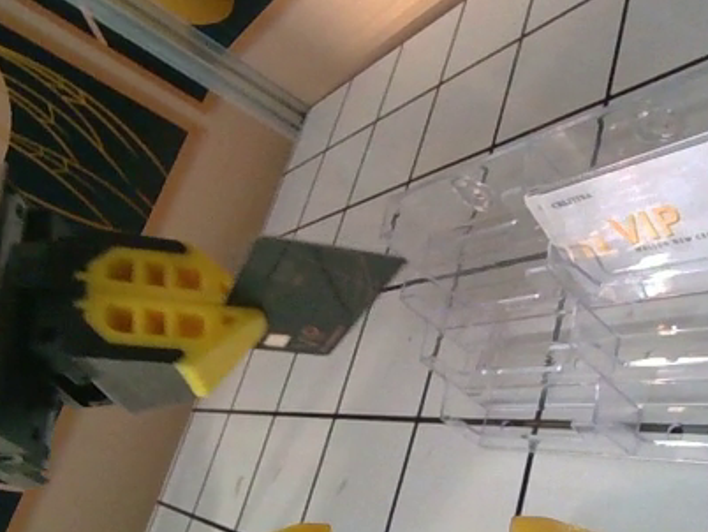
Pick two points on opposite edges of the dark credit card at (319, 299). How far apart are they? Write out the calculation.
True size ≈ 5.1 cm
Edge pixels: (235, 286), (368, 308)
Size in the image = √((368 - 235)² + (308 - 286)²) = 135 px
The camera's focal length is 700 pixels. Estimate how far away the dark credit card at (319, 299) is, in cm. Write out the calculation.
Depth = focal length · true size / size in the image = 700 · 5.1 / 135 = 26.4 cm
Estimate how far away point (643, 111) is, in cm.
38.1
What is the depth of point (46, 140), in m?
0.779
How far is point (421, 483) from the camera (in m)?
0.398
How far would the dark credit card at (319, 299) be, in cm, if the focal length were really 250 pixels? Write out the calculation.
Depth = focal length · true size / size in the image = 250 · 5.1 / 135 = 9.4 cm
